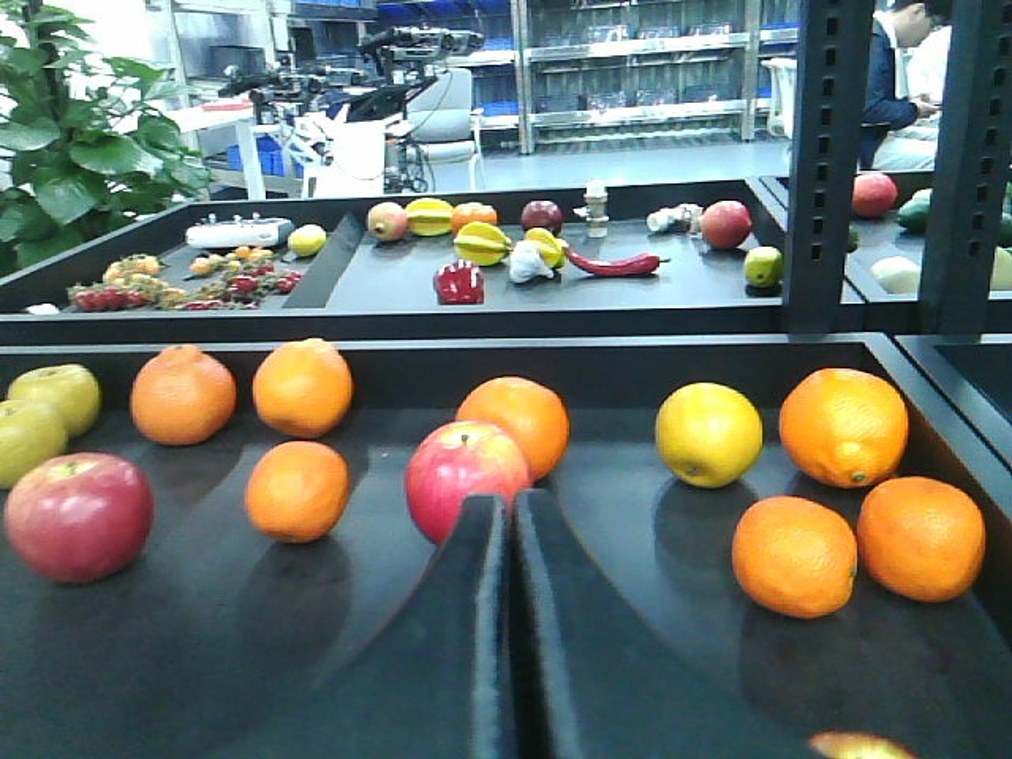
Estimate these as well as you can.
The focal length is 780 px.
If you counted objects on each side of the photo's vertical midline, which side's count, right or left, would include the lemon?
right
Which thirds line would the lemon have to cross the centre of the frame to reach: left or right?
left
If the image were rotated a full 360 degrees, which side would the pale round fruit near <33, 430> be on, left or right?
left
